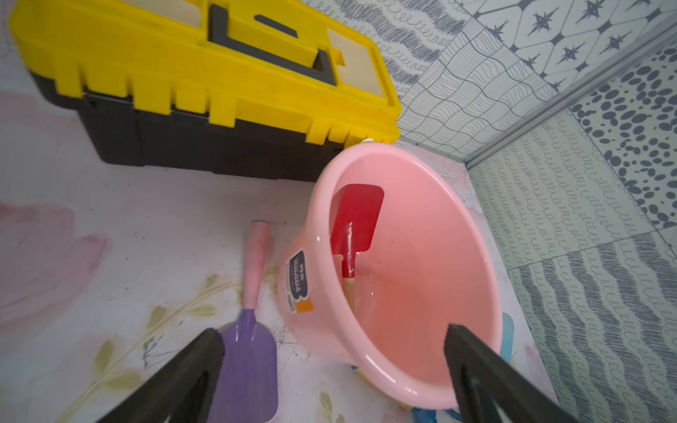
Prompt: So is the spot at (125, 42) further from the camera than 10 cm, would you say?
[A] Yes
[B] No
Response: A

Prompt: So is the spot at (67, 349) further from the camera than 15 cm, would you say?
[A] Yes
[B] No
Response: A

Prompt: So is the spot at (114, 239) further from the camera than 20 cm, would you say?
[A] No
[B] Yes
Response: B

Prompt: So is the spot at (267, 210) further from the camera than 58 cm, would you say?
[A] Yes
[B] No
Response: B

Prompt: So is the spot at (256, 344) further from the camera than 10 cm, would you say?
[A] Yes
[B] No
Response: A

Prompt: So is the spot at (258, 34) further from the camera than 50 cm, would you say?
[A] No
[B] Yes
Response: A

